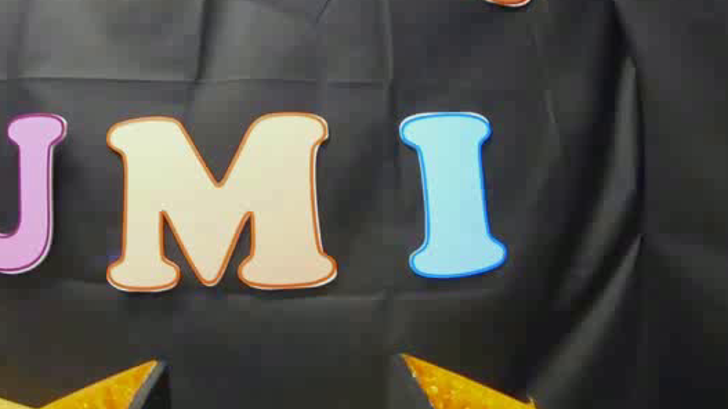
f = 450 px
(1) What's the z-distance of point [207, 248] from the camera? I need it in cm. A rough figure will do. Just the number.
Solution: 61
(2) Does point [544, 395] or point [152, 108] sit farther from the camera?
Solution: point [544, 395]
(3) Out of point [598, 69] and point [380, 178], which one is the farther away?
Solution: point [598, 69]
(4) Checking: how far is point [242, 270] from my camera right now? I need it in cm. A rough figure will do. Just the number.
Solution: 62
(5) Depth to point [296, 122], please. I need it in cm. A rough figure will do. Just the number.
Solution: 69
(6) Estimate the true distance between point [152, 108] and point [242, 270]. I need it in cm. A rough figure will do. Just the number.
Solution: 33
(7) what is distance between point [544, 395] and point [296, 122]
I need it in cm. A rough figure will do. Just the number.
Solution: 76
